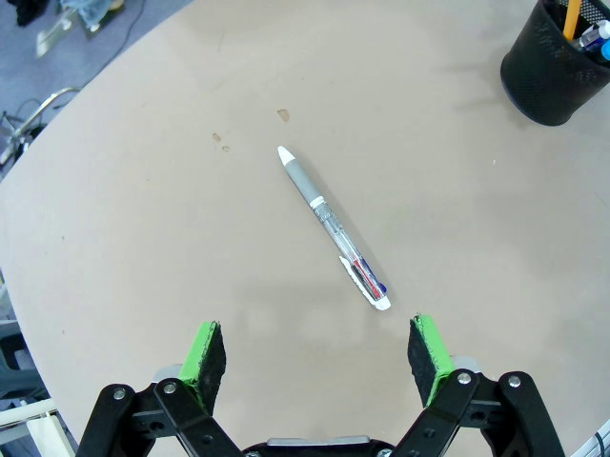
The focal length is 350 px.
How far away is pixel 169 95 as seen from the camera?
0.280 meters

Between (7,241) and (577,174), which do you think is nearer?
(577,174)

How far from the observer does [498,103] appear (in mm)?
239

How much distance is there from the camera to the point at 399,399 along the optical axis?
0.226 m

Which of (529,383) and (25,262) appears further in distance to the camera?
(25,262)

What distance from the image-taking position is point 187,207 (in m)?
0.264

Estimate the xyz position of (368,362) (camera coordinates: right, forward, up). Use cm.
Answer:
(4.5, 23.2, -9.2)

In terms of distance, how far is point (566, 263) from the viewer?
0.217m

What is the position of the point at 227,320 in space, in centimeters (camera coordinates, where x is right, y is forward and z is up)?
(-5.8, 25.0, -6.5)

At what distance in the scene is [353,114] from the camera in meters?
0.254

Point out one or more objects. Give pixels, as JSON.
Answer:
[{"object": "yellow pencil", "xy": [572, 17]}, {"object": "blue pen", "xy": [602, 49]}]

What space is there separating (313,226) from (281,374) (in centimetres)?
11.2

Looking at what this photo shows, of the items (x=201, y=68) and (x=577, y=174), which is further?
(x=201, y=68)

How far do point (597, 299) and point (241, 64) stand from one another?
0.366m

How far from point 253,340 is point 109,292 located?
0.138m

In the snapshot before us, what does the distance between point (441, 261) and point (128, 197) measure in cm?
26.1

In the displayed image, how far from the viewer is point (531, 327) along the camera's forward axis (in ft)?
0.711

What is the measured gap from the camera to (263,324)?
0.807 ft
